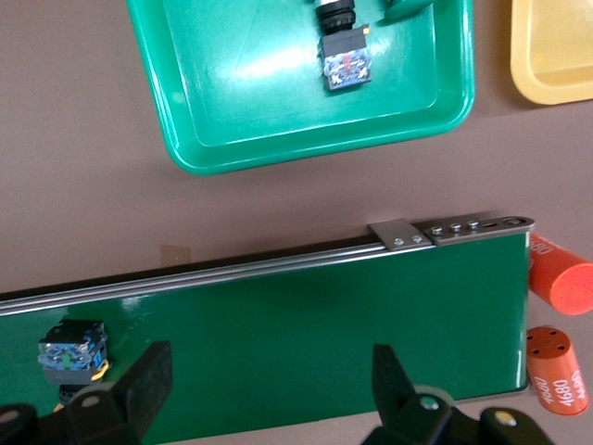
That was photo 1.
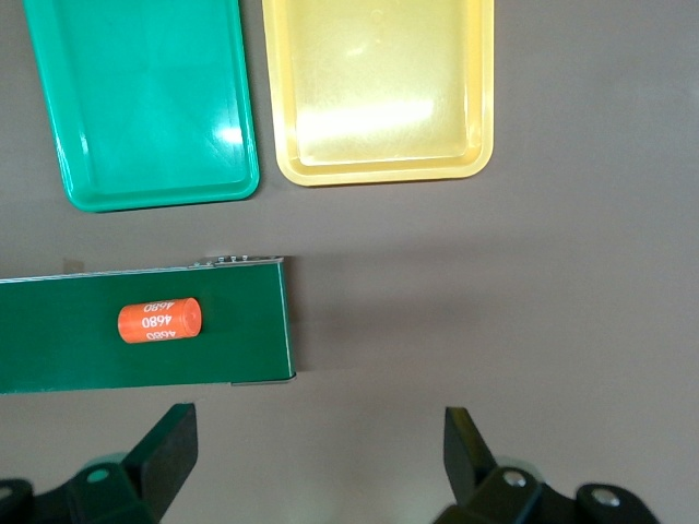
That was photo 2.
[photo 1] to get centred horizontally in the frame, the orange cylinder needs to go left.
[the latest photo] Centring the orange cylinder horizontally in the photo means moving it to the right.
